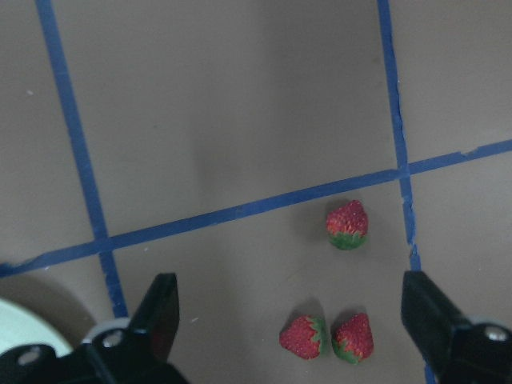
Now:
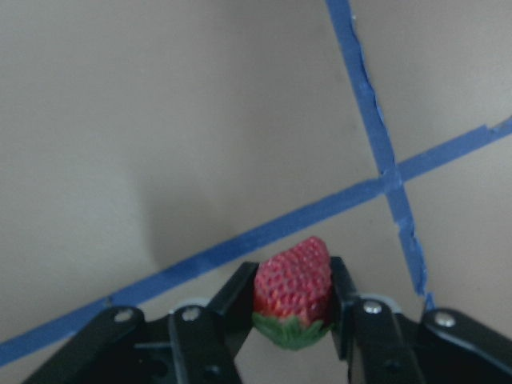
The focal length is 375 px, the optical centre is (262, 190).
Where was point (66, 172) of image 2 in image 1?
[238, 134]
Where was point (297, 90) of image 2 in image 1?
[362, 113]
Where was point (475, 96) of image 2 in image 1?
[457, 134]
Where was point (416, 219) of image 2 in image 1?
[414, 198]
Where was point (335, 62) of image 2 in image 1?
[384, 102]
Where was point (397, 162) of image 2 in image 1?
[408, 162]
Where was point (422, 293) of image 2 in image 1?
[411, 243]
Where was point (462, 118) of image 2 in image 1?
[448, 145]
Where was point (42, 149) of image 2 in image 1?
[229, 120]
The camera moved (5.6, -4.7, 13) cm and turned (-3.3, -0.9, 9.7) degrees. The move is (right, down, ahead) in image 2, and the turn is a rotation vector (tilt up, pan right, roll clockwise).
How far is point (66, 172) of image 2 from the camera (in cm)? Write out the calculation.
Same point in image 1: (238, 134)
Lens distortion: small
Without the rotation = (238, 134) rotated by (3.3, 0.9, -9.7) degrees = (233, 116)
Parallax in x = 233 - 66 = 167 px
Pixels from centre = 233 - 262 = -29 px
Depth = (focal length * move right - pixels from centre * move ahead) / parallax = (375 * 5.6 - (-29) * 13) / 167 = (2100 - (-377)) / 167 = 2477 / 167 = 14.8 cm
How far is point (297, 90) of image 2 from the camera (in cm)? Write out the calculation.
Same point in image 1: (362, 113)
Lens distortion: small
Without the rotation = (362, 113) rotated by (3.3, 0.9, -9.7) degrees = (353, 73)
Parallax in x = 353 - 297 = 56 px
Pixels from centre = 353 - 262 = 91 px
Depth = (focal length * move right - pixels from centre * move ahead) / parallax = (375 * 5.6 - 91 * 13) / 56 = (2100 - 1183) / 56 = 917 / 56 = 16.4 cm
